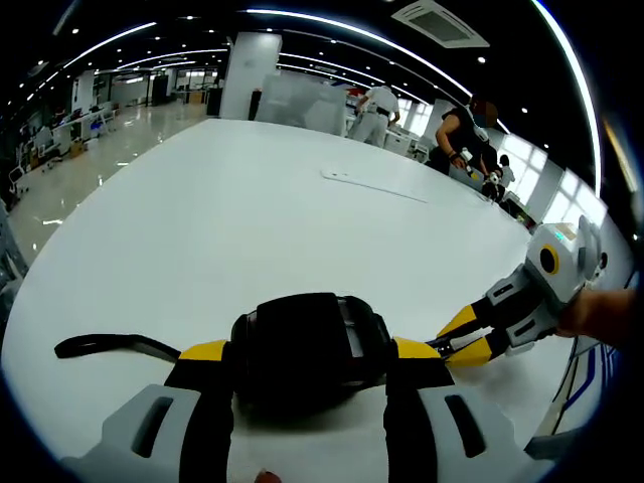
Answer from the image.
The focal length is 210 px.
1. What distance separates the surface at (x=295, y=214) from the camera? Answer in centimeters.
29.9 cm.
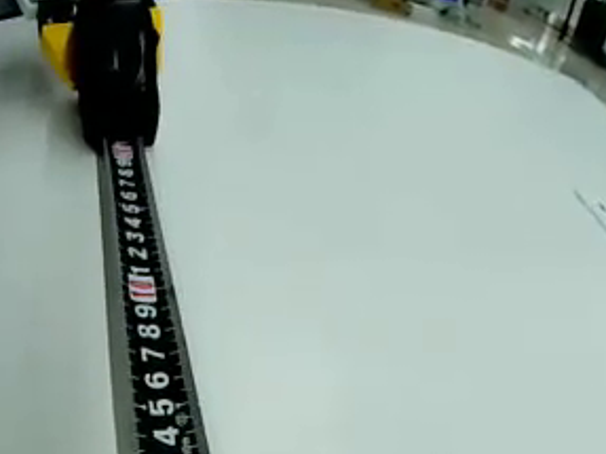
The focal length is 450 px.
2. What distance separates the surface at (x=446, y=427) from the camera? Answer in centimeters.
16.0 cm.
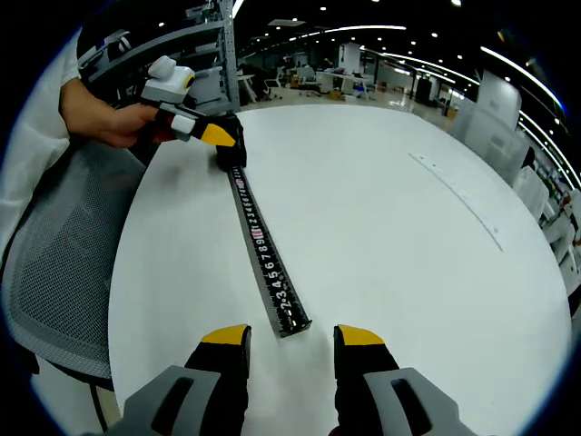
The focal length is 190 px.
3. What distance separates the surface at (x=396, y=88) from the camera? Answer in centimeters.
365.3 cm.
